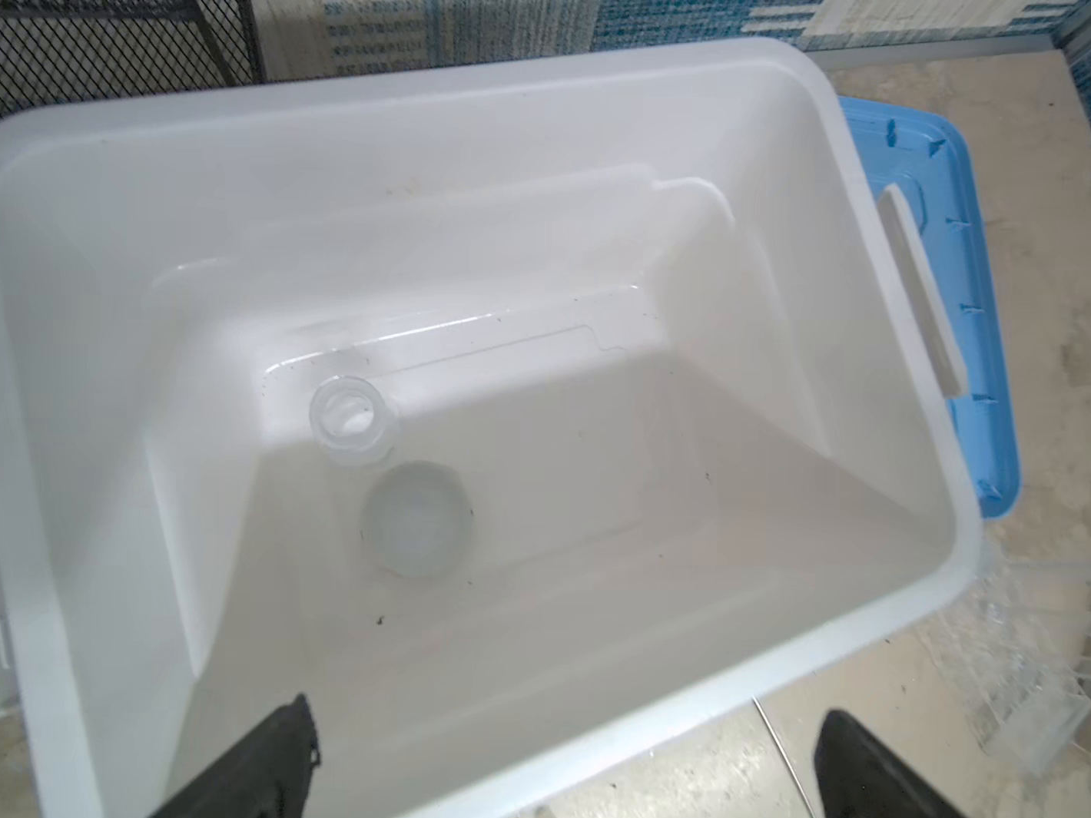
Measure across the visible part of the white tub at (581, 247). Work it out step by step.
Actual size ≈ 23.9 cm
Edges: (419, 72), (516, 809)
Apparent size = sqrt((516 - 419)^2 + (809 - 72)^2) = 743 px
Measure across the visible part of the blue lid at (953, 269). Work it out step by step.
Actual size ≈ 30.7 cm
Edges: (897, 106), (1020, 464)
Apparent size = sqrt((1020 - 897)^2 + (464 - 106)^2) = 379 px
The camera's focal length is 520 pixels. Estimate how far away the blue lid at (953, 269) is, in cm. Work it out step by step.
Distance from the camera = focal length * actual size / apparent size = 520 * 30.7 / 379 = 42.1 cm
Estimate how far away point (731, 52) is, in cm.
22.1
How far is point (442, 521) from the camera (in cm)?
31.1
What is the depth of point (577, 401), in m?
0.36
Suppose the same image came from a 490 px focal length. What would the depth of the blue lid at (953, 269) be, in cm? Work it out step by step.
Distance from the camera = focal length * actual size / apparent size = 490 * 30.7 / 379 = 39.7 cm
